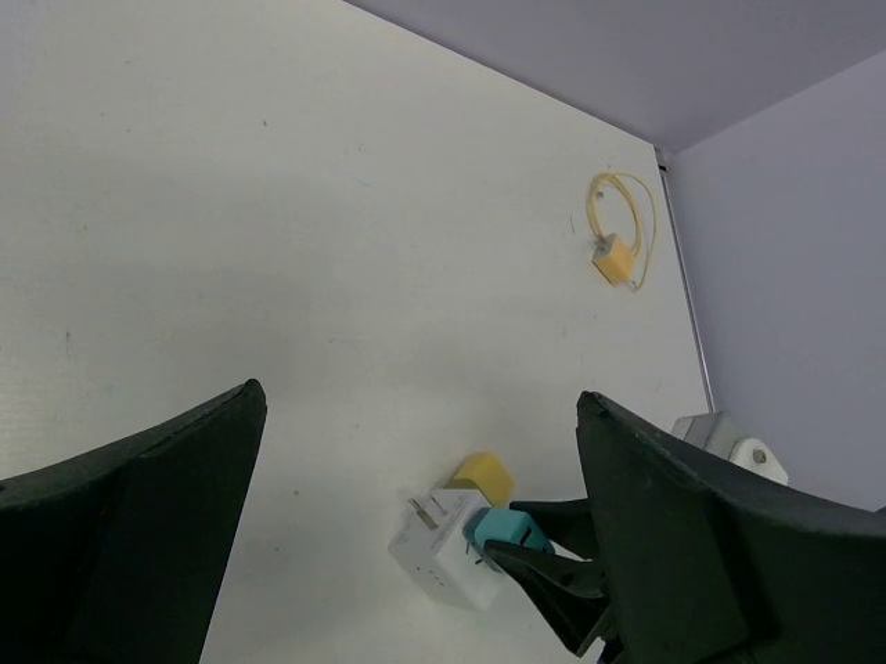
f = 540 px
<question>the yellow plug at x=613, y=256, width</question>
<answer>about 0.053m</answer>
<question>How far does the yellow plug at x=613, y=256 lie from the point of view of this shot?</question>
<answer>about 0.620m</answer>
